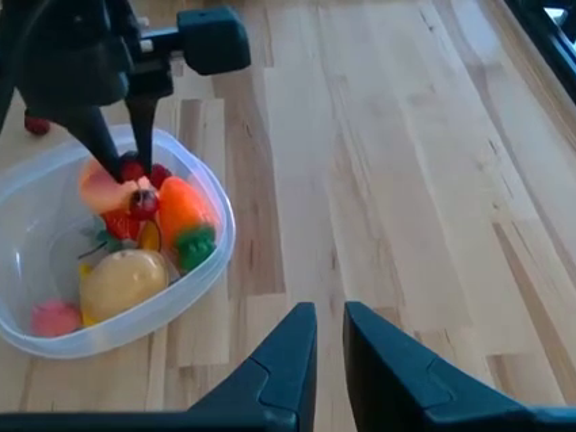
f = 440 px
What does the tan ball at <126, 279> measure lengthwise in inches?
Answer: Around 2.3 inches.
Could you tell me how far apart the tupperware at <30, 221> and the tan ball at <126, 279> really are in inches?
Answer: Around 4.8 inches.
How far off is the tupperware at <30, 221> from whoever took this picture in inches?
Answer: Around 13.6 inches.
Give the depth of the tan ball at <126, 279> relative to the camera. [inches]
Answer: Around 11.3 inches.
